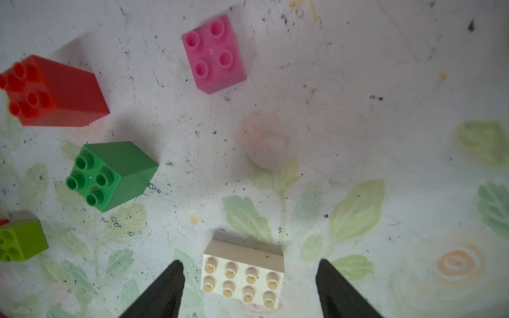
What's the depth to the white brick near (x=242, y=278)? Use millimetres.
140
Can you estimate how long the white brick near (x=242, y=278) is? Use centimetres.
6.2
